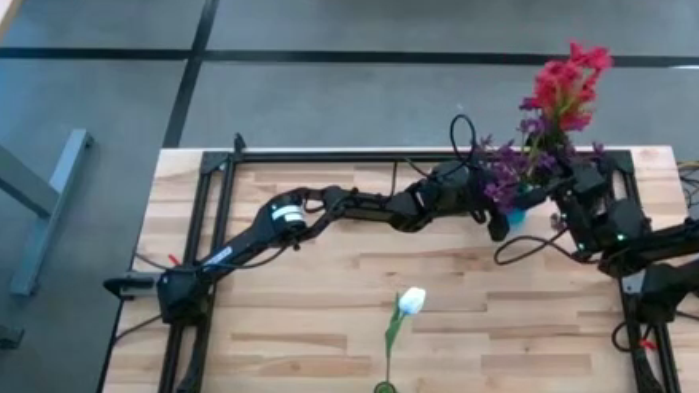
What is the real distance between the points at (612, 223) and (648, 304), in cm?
21.6
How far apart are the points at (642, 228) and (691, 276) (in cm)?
13.2
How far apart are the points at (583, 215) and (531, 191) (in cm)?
10.1
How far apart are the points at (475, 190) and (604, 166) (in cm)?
23.7
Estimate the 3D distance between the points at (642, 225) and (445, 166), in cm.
34.8
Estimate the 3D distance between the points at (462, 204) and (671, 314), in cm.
43.5
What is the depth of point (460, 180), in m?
0.926
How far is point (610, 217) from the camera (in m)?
0.802
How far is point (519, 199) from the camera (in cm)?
86.5
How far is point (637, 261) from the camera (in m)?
0.840
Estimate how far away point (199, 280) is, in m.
0.897
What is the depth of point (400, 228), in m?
0.975
